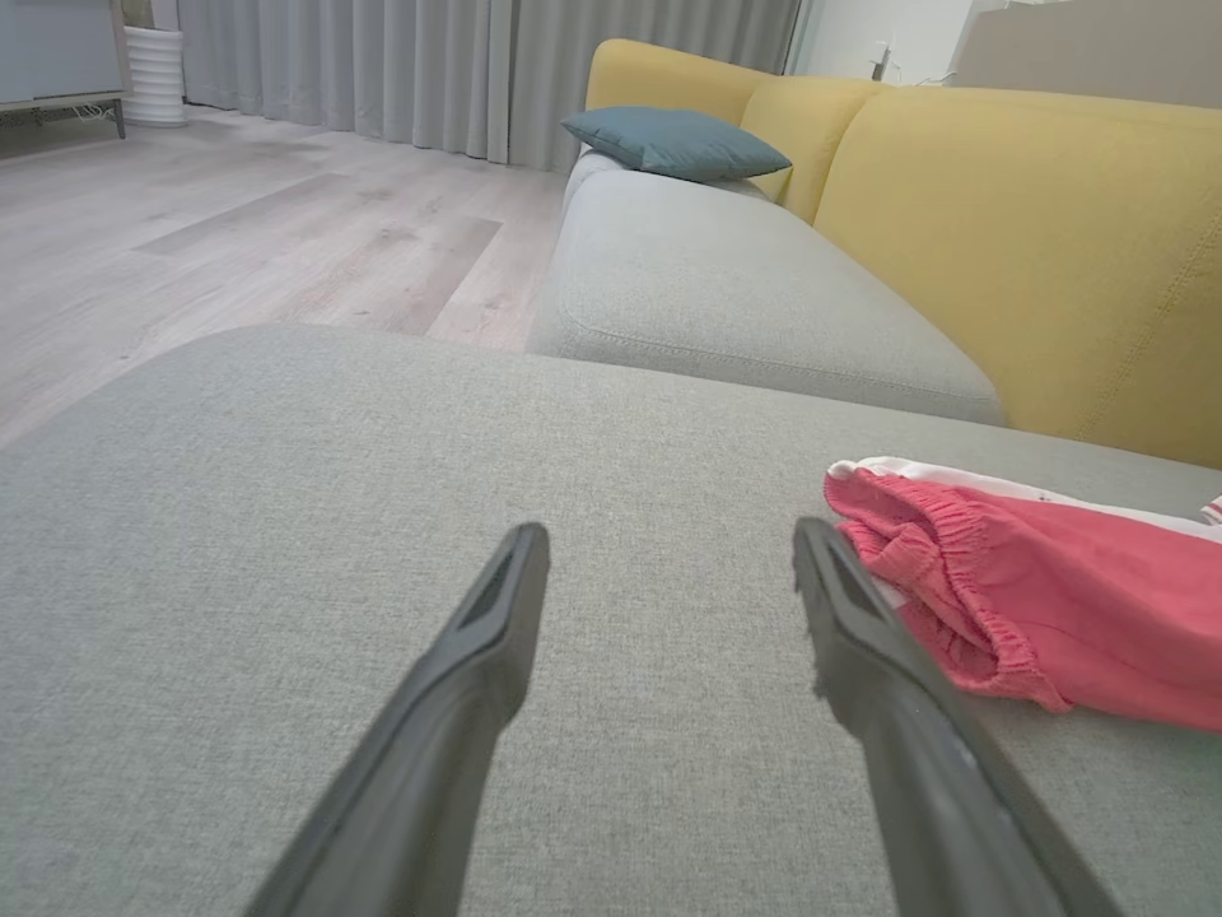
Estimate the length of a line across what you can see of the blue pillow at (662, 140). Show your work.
True span ≈ 65.7 cm
Edges: (564, 121), (791, 165)
Span in the image = √((791 - 564)² + (165 - 121)²) = 231 px
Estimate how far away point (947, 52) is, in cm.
167.2
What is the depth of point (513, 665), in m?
0.082
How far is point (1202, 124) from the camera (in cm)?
62.4
